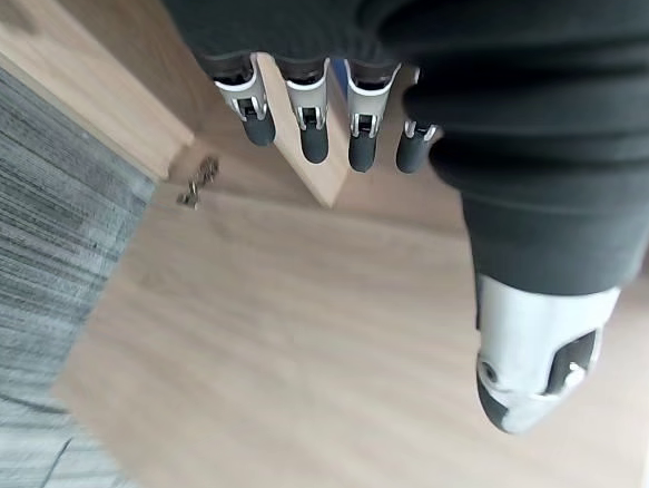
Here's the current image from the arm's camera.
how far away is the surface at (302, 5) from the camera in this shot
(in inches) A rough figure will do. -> 3 inches
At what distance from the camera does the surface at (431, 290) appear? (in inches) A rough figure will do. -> 16 inches
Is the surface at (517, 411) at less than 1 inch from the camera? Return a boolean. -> False
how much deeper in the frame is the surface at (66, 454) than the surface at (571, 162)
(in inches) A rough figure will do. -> 26 inches
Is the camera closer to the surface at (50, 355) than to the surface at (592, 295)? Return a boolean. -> False
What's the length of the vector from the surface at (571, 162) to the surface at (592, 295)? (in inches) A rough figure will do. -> 1 inch
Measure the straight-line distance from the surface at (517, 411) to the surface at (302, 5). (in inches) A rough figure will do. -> 4 inches
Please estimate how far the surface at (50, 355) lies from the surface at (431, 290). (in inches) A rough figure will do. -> 27 inches
